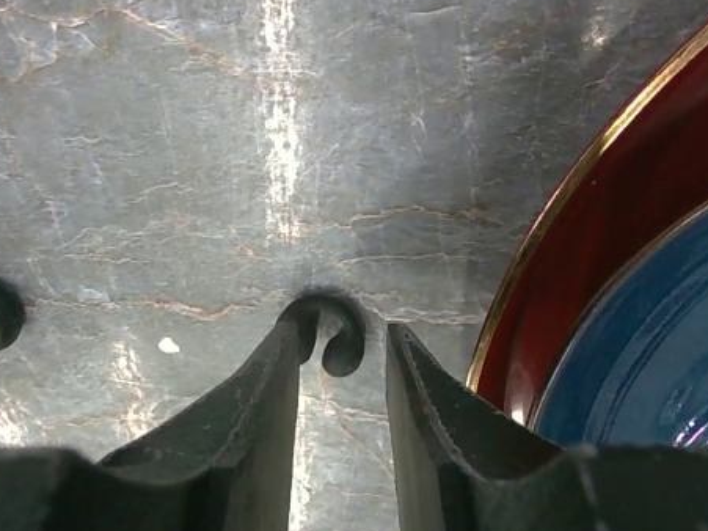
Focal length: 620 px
Operator: which of the spot at column 396, row 266 and the spot at column 325, row 440 does the camera see from farther away
Robot: The spot at column 325, row 440
Operator: what depth is the spot at column 54, row 201 at
Measure in cm.
Robot: ~18.7 cm
Operator: Camera-to-spot at column 284, row 25 range? Measure in cm.
Robot: ~14.7 cm
Operator: Give me the depth of the spot at column 600, row 18. Measure in cm.
Robot: ~13.0 cm
Operator: depth from camera for the spot at column 322, row 80
Measure in cm.
Robot: ~15.0 cm
Operator: How much distance lies between the spot at column 322, row 80 and the spot at column 54, row 201, point to point? Measure in cm.
Robot: ~9.6 cm
